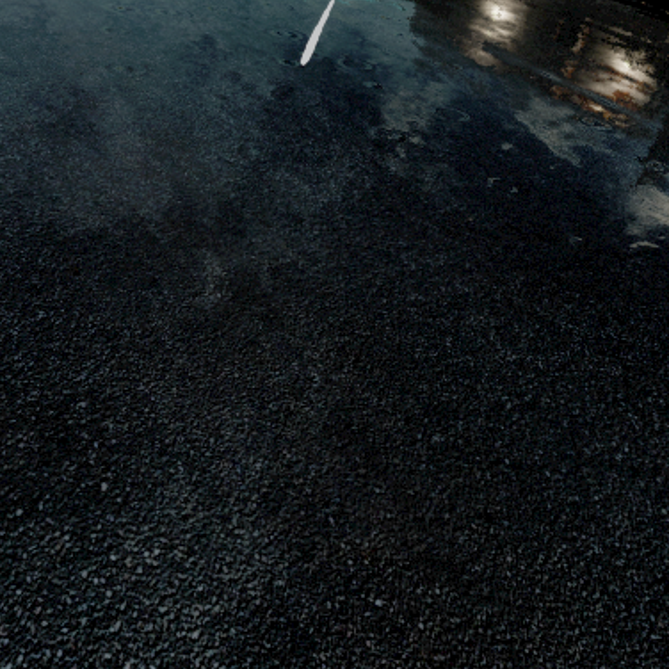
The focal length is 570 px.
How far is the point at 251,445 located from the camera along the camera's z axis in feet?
4.79

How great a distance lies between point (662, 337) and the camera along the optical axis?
214cm

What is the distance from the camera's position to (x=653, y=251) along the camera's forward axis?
2625mm

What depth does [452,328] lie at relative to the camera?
6.41ft

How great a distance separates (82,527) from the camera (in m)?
1.23

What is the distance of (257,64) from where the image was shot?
3649 mm

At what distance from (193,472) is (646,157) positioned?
348 cm

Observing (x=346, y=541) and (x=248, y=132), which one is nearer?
(x=346, y=541)

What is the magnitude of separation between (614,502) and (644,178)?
2.43 m

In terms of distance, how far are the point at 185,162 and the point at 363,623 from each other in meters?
1.98

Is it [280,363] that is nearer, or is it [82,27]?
[280,363]

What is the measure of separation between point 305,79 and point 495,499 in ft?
9.94

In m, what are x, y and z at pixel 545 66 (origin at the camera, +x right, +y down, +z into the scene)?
(1.87, -2.40, 4.92)

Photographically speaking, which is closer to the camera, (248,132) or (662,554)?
(662,554)

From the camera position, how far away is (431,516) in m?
1.42

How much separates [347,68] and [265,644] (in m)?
3.75

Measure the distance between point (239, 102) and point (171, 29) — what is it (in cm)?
141

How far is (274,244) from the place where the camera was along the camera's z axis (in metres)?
2.13

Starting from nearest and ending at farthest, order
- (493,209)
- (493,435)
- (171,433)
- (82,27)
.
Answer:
(171,433) < (493,435) < (493,209) < (82,27)

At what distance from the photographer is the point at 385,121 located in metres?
3.26

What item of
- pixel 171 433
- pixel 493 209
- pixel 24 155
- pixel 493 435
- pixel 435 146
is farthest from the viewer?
pixel 435 146

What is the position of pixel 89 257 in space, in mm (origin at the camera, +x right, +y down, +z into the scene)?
(-831, -267, 1873)

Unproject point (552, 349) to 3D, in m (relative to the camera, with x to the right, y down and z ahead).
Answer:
(0.73, 0.04, 1.97)
